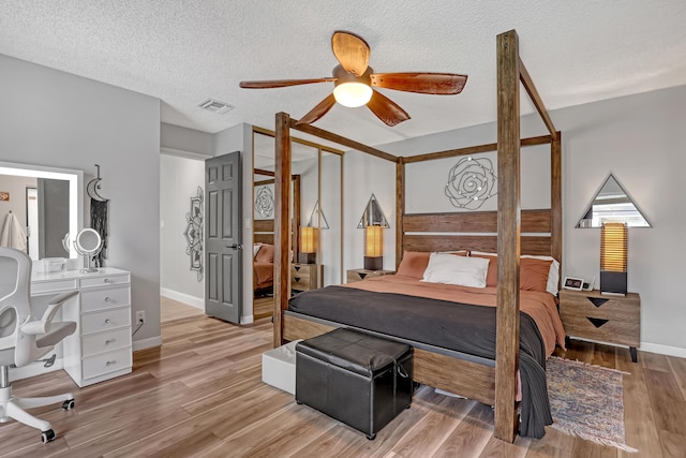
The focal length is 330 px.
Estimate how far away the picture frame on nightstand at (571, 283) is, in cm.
350.4
